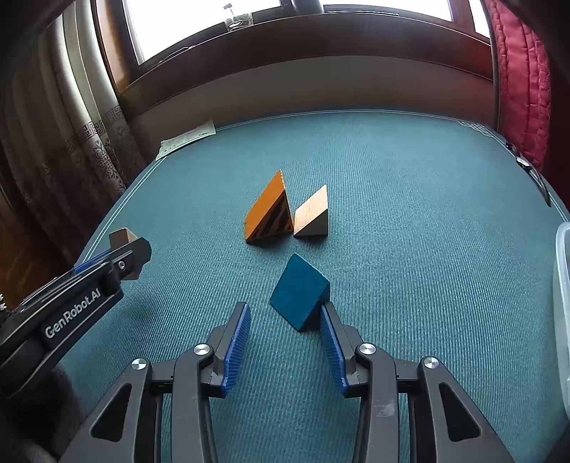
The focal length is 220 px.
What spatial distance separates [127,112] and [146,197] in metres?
0.475

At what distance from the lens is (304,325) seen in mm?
126

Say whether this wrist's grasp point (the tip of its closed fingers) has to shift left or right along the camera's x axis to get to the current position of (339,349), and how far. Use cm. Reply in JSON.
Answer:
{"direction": "right", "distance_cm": 2.0}

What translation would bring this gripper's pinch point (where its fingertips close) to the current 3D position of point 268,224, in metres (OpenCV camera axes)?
(-0.015, -0.057, 0.039)

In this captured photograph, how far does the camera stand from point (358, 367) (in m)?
0.072

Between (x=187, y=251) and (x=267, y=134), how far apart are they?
0.245m

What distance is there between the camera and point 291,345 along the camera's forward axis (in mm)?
121

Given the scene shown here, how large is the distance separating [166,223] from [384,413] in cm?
25.8

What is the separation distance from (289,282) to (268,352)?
4.5 cm

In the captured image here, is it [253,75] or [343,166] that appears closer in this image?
[343,166]

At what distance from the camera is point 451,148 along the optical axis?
0.226 m

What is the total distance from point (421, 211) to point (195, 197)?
0.806ft

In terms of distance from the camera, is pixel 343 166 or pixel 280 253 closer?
pixel 280 253

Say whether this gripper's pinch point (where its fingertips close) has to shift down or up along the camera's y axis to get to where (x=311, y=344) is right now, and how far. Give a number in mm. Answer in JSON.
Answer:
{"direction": "down", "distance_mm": 18}

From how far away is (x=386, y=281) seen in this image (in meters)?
0.134

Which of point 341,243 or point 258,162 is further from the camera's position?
point 258,162

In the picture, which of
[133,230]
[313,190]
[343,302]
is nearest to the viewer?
[343,302]

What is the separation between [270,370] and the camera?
0.113 meters

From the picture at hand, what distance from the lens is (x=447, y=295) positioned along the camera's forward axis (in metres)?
0.116

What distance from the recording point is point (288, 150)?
0.276m

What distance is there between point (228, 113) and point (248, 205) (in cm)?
40.1

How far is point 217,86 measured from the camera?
405 millimetres

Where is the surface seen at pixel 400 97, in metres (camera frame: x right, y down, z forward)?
(0.258, -0.348, 0.357)

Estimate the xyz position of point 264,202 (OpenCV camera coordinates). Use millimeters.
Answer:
(-18, -38, 170)

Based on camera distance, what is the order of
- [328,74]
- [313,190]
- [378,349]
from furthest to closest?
1. [328,74]
2. [313,190]
3. [378,349]

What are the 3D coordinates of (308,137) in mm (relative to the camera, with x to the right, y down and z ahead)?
(32, -166, 292)

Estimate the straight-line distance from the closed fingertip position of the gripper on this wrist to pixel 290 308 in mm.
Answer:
2
